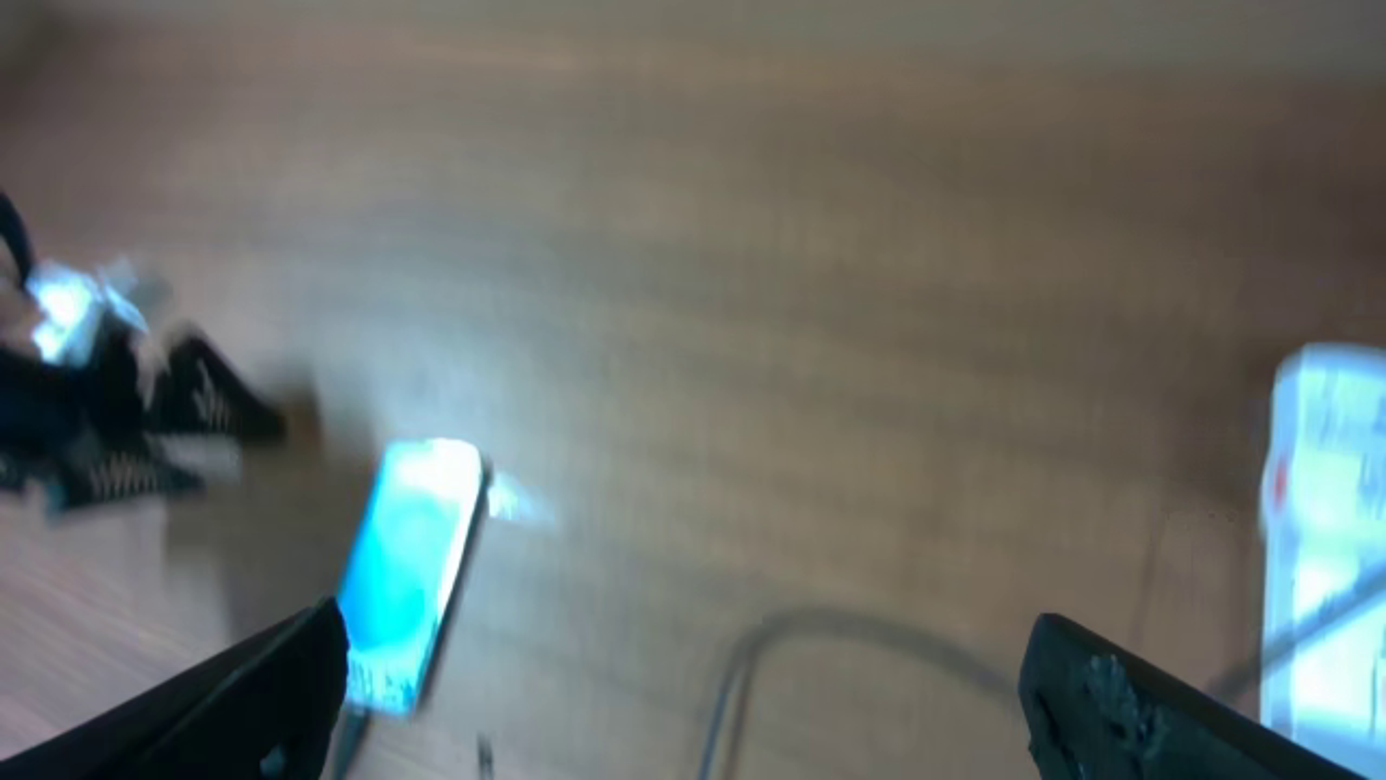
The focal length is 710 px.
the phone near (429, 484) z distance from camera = 431 mm
